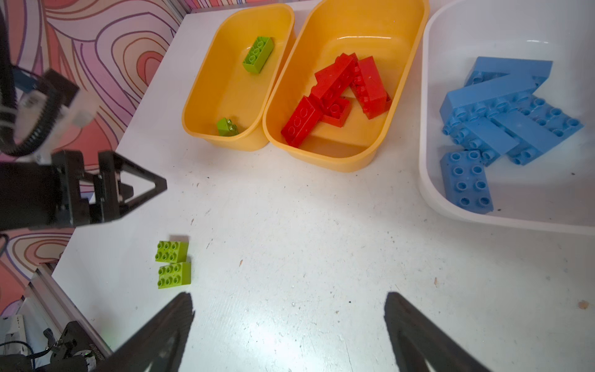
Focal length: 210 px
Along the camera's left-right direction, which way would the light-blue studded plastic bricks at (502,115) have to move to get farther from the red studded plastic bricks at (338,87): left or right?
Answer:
Right
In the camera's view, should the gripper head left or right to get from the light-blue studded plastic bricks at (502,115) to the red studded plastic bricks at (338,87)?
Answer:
Left
